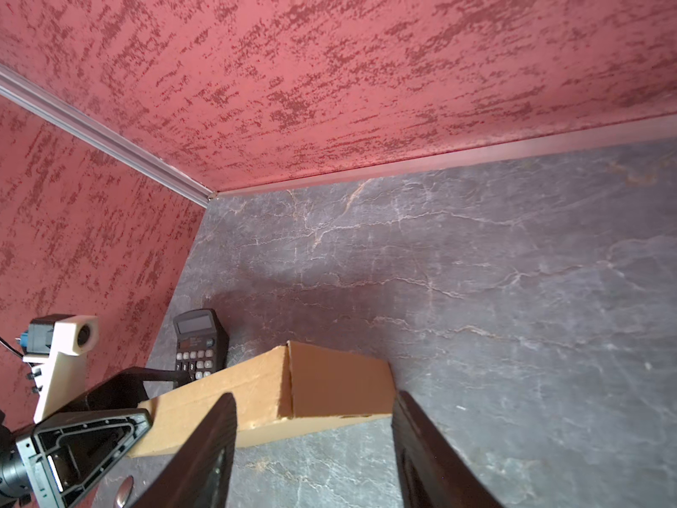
Quick sanity check: the surface at (643, 411) more than 20 inches out from the camera? Return JSON. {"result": false}
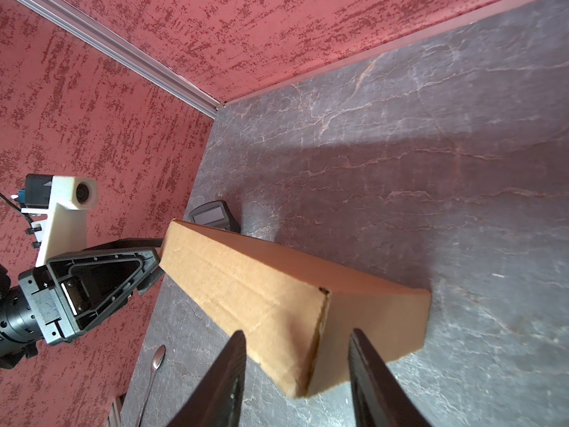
Quick sanity check: the surface at (565, 284) more than 3.5 inches out from the camera? Return JSON. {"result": true}
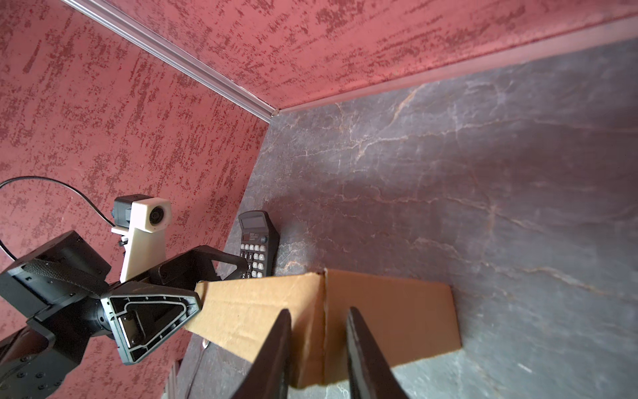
Quick sanity check: the surface at (218, 57) more than 10 inches out from the camera? Return JSON. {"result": true}
